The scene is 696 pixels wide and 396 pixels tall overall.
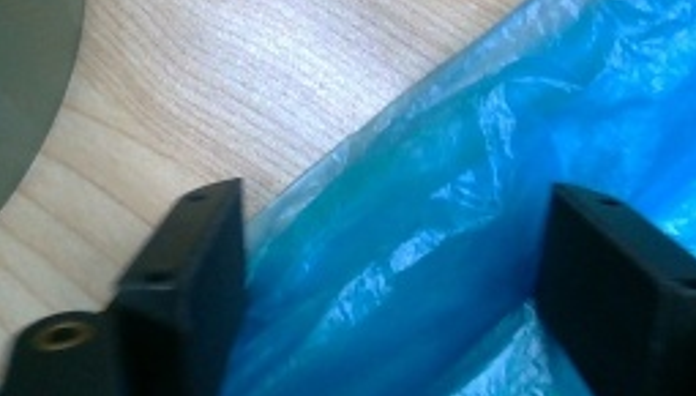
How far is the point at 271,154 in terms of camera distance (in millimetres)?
116

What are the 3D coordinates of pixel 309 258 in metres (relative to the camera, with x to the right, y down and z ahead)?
(-0.006, 0.009, 0.091)

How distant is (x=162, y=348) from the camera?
6.8 centimetres

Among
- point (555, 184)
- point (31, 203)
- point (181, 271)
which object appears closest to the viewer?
point (181, 271)

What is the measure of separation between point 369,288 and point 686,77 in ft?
0.201

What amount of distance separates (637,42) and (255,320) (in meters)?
0.076

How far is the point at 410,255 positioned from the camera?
90 millimetres

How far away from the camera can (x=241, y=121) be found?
4.66 inches

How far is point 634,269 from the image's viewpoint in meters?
0.072

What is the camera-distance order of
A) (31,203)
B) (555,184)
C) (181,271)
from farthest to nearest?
(31,203) > (555,184) > (181,271)

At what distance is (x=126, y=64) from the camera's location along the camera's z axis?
0.401ft

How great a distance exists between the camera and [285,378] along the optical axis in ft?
0.278

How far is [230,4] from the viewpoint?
12.7 cm

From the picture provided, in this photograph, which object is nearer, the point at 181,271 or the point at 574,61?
the point at 181,271

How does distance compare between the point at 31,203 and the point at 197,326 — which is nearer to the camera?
the point at 197,326

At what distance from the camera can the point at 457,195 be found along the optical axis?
0.304 feet

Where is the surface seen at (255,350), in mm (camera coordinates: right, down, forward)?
(-14, 23, 88)

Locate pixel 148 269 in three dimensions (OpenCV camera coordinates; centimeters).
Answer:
(-2.4, 0.8, 7.0)

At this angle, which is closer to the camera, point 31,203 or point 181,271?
point 181,271

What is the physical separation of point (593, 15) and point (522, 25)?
0.037ft

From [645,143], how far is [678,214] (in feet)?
0.041

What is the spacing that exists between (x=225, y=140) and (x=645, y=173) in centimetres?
7.5

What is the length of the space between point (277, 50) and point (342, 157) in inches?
1.11
